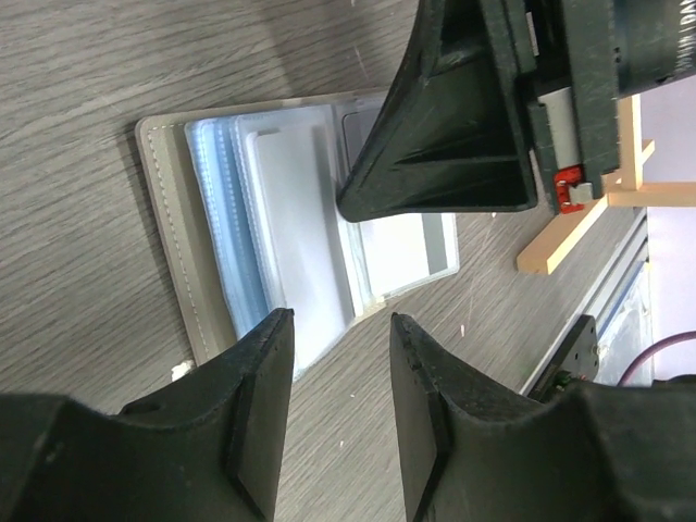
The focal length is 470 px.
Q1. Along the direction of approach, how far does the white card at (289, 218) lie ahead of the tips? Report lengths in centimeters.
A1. 4.5 centimeters.

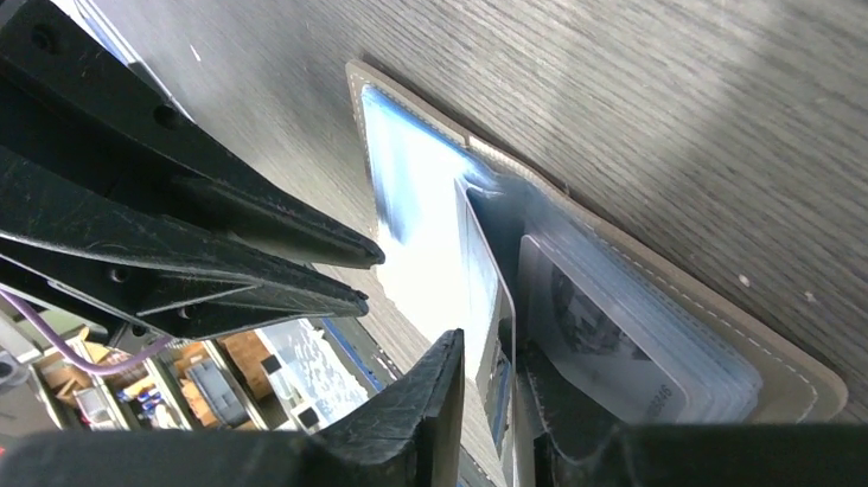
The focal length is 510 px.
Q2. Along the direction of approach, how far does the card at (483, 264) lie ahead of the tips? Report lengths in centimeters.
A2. 1.2 centimeters.

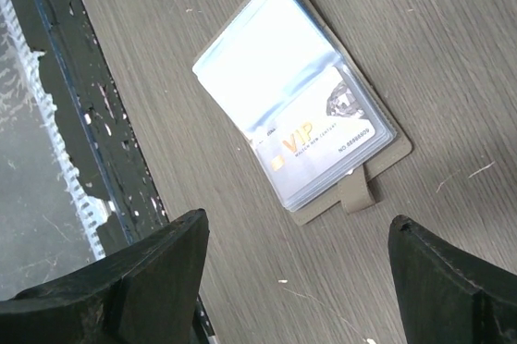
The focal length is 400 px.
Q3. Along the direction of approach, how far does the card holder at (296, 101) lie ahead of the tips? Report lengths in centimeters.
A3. 13.4 centimeters.

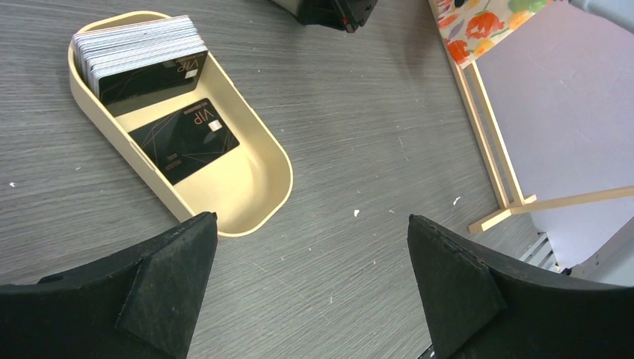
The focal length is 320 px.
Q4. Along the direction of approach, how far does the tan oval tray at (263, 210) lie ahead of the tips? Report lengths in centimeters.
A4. 8.2 centimeters.

